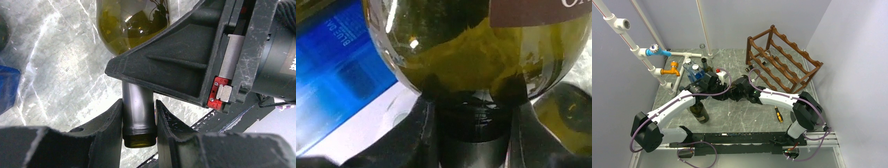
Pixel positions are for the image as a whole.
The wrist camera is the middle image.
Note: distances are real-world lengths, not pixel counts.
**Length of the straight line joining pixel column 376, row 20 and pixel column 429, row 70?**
About 22 mm.

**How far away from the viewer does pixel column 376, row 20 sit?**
About 104 mm.

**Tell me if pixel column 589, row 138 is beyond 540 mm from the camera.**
No.

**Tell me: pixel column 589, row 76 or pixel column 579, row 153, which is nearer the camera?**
Pixel column 579, row 153.

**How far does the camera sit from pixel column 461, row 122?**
About 116 mm.

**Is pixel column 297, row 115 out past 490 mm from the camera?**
No.

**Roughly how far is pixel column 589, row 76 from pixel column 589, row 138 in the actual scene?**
About 57 mm.

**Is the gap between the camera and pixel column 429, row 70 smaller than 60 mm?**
No.

